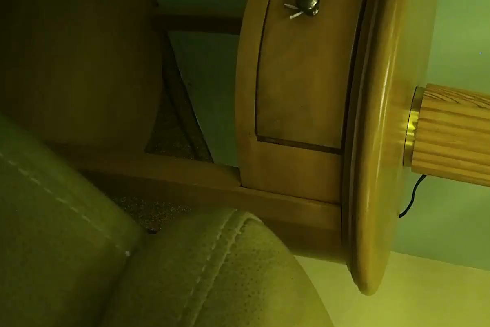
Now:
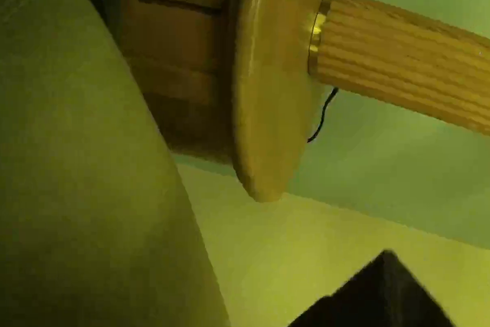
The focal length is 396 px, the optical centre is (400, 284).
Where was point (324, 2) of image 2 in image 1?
[415, 99]
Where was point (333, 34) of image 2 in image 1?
[426, 131]
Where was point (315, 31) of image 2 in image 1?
[409, 128]
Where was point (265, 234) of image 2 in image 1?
[351, 290]
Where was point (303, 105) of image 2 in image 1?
[398, 195]
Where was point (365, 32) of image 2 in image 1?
[456, 126]
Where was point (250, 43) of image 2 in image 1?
[372, 182]
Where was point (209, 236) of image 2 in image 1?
hidden
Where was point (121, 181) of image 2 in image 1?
out of view
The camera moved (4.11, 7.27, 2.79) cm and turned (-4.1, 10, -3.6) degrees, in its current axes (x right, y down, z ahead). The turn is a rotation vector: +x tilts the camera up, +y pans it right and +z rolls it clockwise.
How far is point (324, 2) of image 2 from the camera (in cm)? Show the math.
Match in image 1: (415, 99)
Lens distortion: too large to triangulate
Estimated depth ≈ 44.5 cm
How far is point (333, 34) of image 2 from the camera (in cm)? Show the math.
Match in image 1: (426, 131)
Lens distortion: too large to triangulate
Estimated depth ≈ 44.9 cm
